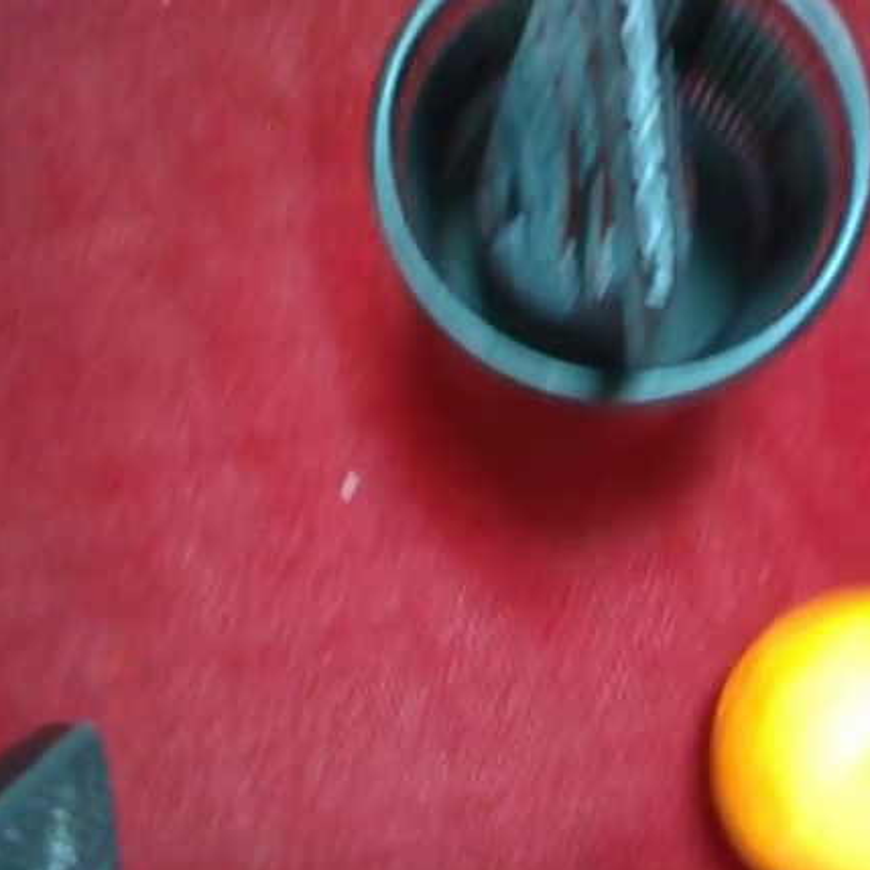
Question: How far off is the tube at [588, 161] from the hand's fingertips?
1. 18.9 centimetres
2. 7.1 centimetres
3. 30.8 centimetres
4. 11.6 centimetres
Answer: 4. 11.6 centimetres

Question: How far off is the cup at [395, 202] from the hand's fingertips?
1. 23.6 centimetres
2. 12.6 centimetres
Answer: 2. 12.6 centimetres

